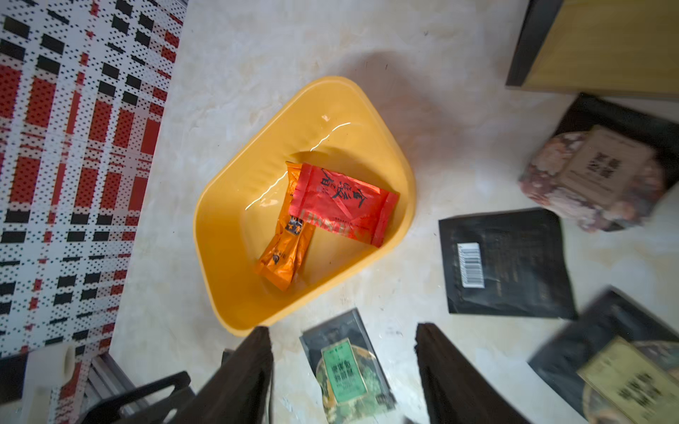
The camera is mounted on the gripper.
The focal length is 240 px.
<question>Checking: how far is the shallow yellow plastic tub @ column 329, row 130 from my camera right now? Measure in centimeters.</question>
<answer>Approx. 27.6 cm</answer>
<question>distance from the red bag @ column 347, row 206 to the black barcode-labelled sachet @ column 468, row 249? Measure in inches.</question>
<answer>Approx. 4.5 in</answer>
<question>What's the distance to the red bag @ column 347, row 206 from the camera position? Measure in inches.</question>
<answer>Approx. 9.4 in</answer>
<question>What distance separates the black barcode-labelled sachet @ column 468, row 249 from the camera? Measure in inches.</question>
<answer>Approx. 8.3 in</answer>
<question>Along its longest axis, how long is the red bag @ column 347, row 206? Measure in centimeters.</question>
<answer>Approx. 10.2 cm</answer>
